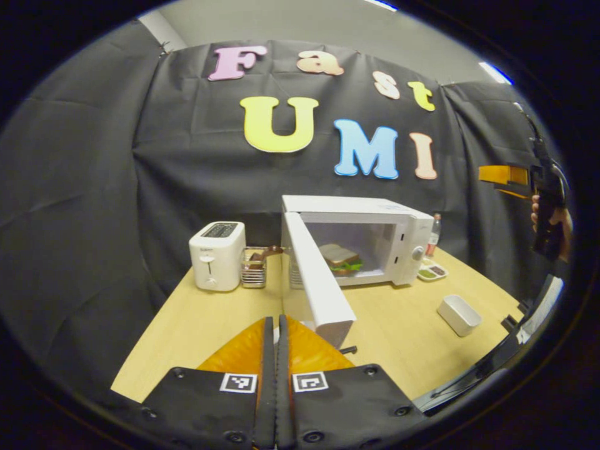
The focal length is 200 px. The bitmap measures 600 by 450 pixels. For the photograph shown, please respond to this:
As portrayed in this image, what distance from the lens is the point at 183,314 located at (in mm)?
396

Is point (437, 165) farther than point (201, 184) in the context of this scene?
Yes

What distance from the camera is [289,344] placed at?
0.098m

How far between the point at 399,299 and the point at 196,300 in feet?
1.944

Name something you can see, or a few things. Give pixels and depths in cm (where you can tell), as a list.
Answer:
- pale wooden desk (197, 325): 37.1 cm
- white rectangular tray (459, 314)
- white two-slot toaster (216, 255): 48.4 cm
- small clear container (254, 265)

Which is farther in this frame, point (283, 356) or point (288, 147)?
point (288, 147)

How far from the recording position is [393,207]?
0.592 m

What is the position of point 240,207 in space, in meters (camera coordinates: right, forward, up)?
(-0.243, 0.799, 0.085)

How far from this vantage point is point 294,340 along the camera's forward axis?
0.334 ft

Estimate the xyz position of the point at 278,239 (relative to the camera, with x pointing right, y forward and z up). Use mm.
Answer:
(-95, 878, -71)

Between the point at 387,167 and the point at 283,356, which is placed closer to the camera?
the point at 283,356

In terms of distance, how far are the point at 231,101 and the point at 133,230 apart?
2.551 ft

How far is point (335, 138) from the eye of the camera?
32.58 inches

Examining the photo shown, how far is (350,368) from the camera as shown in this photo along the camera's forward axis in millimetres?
66

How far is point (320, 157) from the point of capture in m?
0.834

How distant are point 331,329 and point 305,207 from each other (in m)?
0.417

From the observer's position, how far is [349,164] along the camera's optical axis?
2.848 ft

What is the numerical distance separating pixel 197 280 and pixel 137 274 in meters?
0.440
